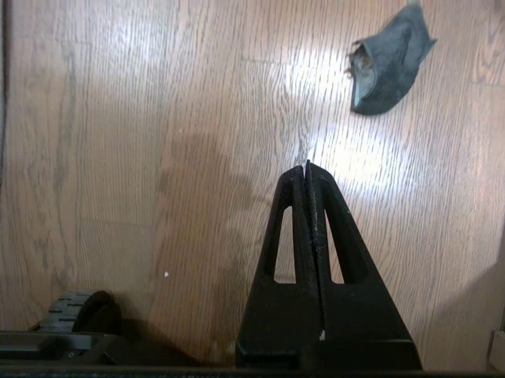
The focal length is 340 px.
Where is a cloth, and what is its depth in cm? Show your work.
Location: (387, 61)
Edges: (370, 35), (409, 90)
Span in pixels = √((409 - 370)² + (90 - 35)²) = 67 px
True span ≈ 10.2 cm
Depth = focal length · true span / span in pixels = 340 · 10.2 / 67 = 51.8 cm
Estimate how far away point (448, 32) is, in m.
0.562
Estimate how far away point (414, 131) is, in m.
0.570
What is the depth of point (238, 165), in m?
0.580
